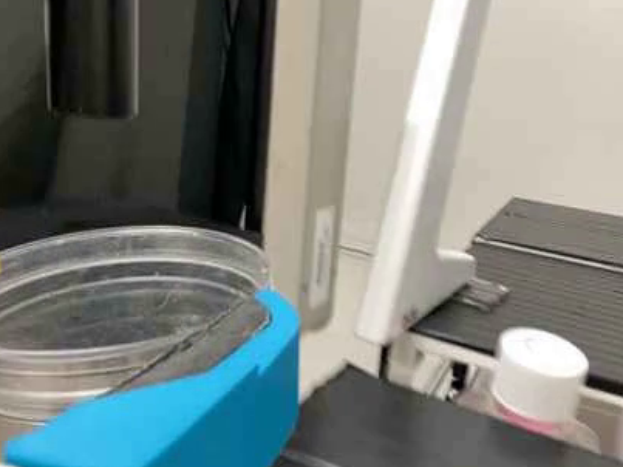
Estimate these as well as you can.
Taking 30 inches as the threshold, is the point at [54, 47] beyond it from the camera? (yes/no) No.
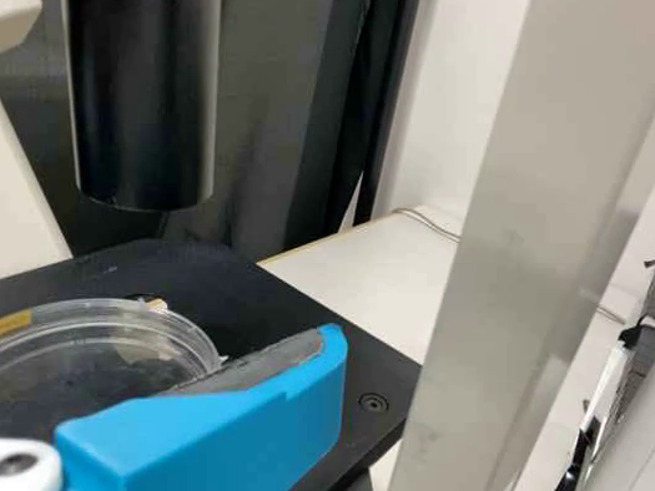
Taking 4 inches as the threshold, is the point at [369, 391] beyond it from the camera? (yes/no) Yes.
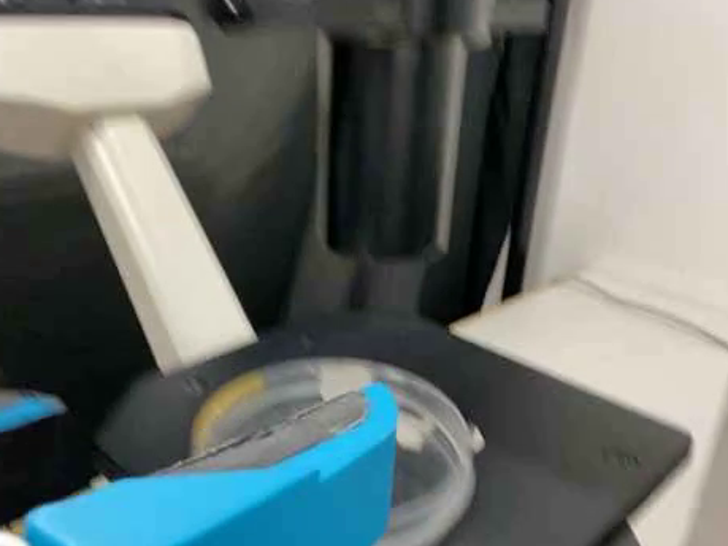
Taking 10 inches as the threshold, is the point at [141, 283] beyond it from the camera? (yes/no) Yes.
